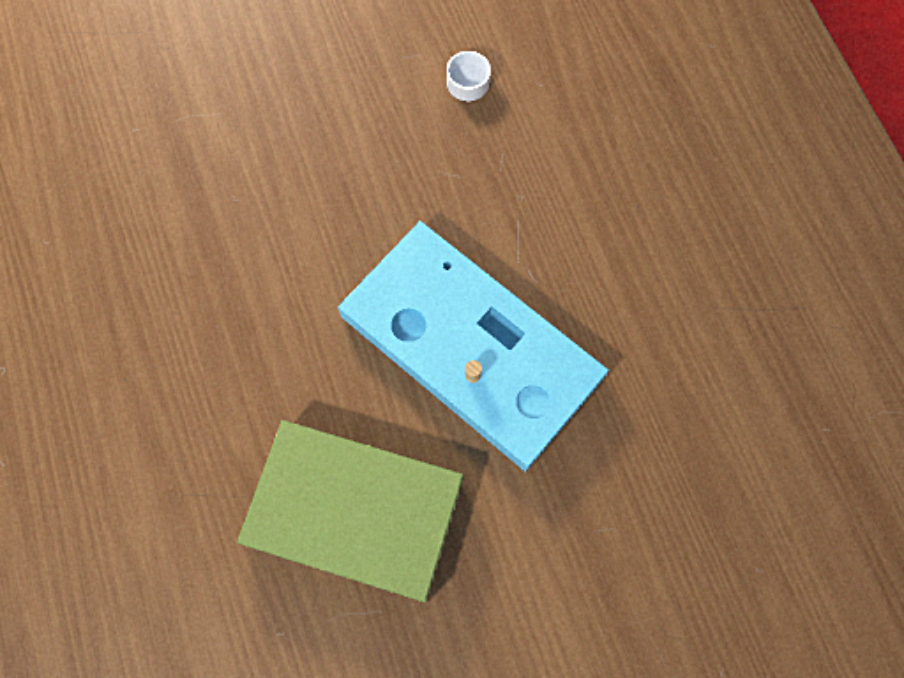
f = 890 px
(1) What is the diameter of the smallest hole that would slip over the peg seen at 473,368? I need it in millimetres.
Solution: Roughly 11mm
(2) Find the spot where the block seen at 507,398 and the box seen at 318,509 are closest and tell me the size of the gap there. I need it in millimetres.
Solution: Roughly 31mm
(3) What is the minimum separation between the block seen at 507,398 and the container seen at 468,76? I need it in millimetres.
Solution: Roughly 112mm
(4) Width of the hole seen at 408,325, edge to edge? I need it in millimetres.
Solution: Roughly 24mm
